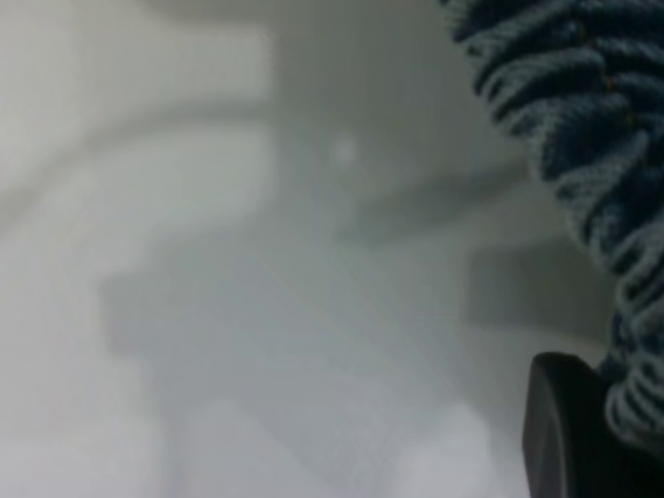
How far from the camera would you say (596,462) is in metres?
0.09

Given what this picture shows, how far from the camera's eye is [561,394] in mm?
111

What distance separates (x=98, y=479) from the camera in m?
0.17

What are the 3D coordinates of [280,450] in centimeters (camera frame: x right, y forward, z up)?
(-1.2, 17.0, -4.8)

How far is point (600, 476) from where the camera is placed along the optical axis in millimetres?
90

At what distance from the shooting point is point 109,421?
0.17m

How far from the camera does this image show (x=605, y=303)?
16.6 cm

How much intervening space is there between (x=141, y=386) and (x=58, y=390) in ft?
0.06

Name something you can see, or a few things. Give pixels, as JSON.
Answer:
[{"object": "ruffled elastic", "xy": [610, 134]}]

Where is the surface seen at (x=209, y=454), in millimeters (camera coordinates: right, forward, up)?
(-29, 168, -48)

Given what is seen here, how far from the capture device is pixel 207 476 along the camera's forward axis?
16.9cm

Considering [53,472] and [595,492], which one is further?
[53,472]

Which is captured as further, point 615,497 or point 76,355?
point 76,355

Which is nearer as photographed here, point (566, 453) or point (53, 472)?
point (566, 453)

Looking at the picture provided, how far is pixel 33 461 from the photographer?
16.5 cm

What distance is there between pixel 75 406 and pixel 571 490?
116 millimetres

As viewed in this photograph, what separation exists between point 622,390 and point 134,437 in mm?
108
